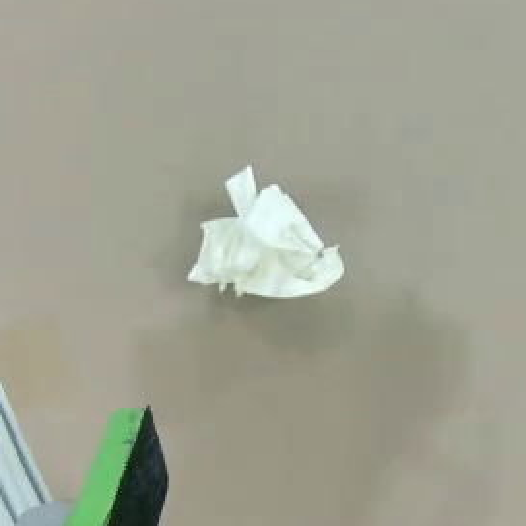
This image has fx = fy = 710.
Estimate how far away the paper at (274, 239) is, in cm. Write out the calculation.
True size ≈ 6.8 cm
Endpoints: (206, 221), (341, 257)
Apparent size = √((341 − 206)² + (257 − 221)²) = 140 px
Distance = focal length × true size ÷ apparent size = 710 × 6.8 ÷ 140 = 34.5 cm
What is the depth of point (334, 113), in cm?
36.1
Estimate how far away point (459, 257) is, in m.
0.364
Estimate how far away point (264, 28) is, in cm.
36.0
